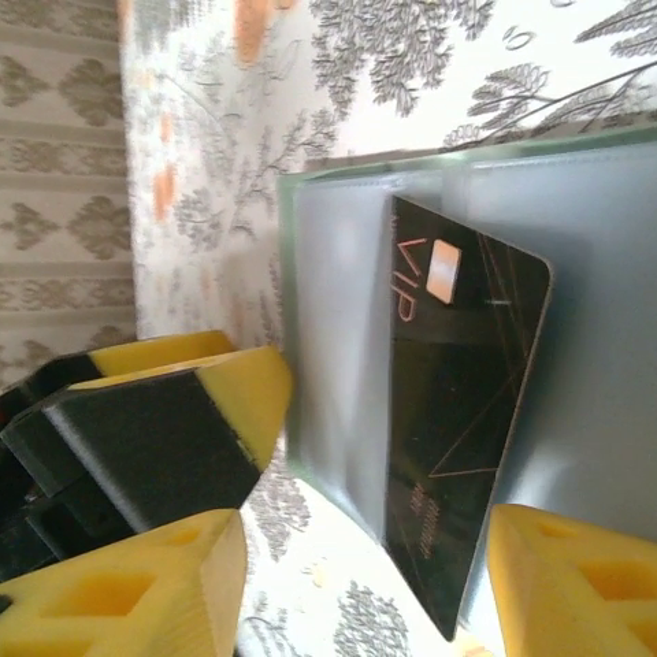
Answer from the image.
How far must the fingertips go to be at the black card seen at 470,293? approximately 0.048 metres
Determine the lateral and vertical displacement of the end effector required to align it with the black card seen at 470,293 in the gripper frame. 0.020 metres right, then 0.034 metres up
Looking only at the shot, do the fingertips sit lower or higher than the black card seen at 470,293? lower
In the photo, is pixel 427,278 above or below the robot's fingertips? above
